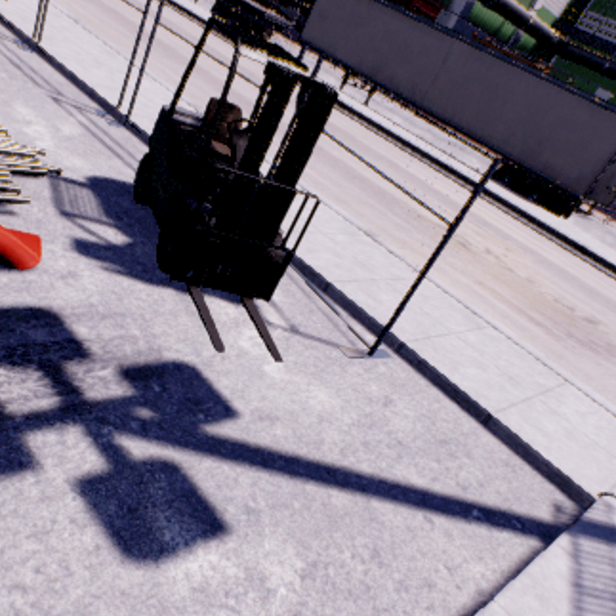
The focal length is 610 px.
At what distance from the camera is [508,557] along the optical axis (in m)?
4.93

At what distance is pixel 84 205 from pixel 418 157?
673 inches

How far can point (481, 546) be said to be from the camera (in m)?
4.89

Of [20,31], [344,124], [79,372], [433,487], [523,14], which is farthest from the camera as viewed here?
[523,14]

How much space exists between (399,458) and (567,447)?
2.46m

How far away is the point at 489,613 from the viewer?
4030mm

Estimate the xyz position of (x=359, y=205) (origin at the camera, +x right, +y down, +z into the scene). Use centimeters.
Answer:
(94, -202, 1328)

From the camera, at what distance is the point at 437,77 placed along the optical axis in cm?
2672

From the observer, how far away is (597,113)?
76.1 feet

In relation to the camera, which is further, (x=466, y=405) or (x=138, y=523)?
(x=466, y=405)

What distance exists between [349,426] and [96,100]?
8022 millimetres

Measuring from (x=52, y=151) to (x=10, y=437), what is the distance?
5.38 m

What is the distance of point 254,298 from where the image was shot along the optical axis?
686 centimetres

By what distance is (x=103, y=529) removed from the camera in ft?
10.7

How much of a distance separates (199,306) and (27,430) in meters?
2.53

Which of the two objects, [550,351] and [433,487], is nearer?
[433,487]

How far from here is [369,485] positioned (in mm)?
4866

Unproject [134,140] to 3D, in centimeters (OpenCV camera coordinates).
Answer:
(-280, -261, 979)

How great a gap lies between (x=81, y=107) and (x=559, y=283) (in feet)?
36.6

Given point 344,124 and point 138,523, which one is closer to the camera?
point 138,523

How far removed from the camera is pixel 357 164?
16897 mm

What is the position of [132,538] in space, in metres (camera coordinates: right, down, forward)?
(-1.02, 1.34, 3.29)

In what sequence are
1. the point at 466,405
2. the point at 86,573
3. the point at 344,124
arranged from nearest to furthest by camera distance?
the point at 86,573
the point at 466,405
the point at 344,124
